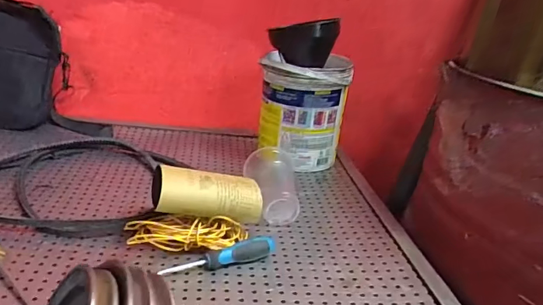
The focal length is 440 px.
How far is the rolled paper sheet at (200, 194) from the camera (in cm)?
59.9
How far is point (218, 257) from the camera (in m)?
0.55
